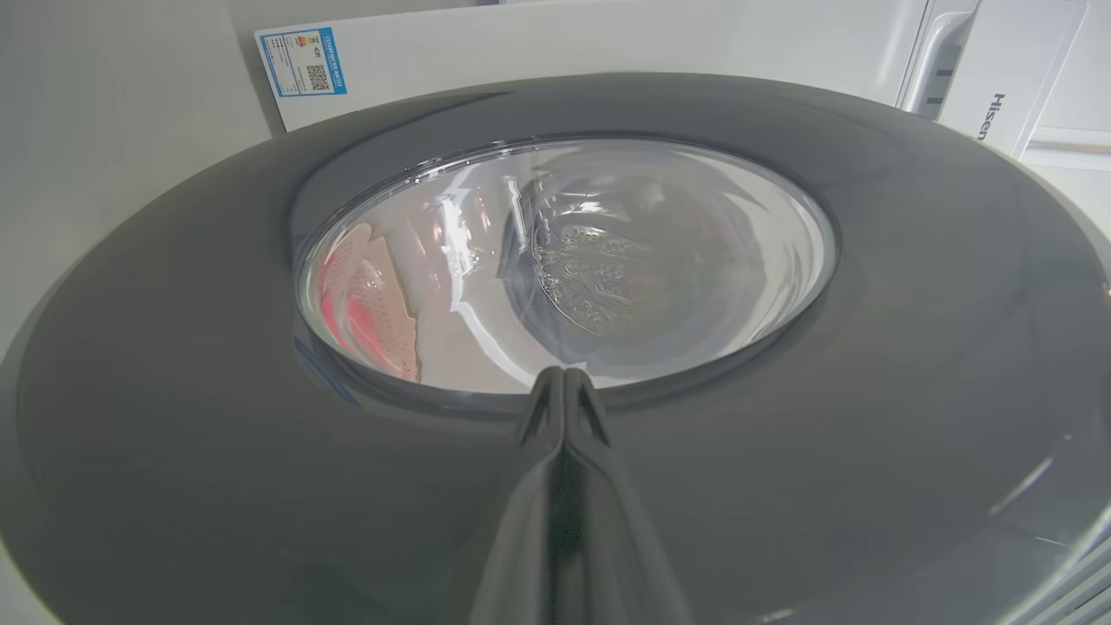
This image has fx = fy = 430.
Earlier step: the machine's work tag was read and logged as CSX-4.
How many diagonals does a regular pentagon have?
Five diagonals
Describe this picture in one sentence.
A dark gripper points at the round, grey-rimmed glass door of a white front-loading washing machine, with a blue and white label on the panel above.
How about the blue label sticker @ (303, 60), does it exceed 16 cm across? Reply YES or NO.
NO
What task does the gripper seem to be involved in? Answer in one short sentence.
It seems to be working with the washing machine, perhaps to open or close its door.
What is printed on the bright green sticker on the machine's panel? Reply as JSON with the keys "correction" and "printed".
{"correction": "The sticker is blue and white, not bright green.", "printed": "a QR code and small text"}
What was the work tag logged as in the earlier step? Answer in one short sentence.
The work tag was logged as CSX-4.
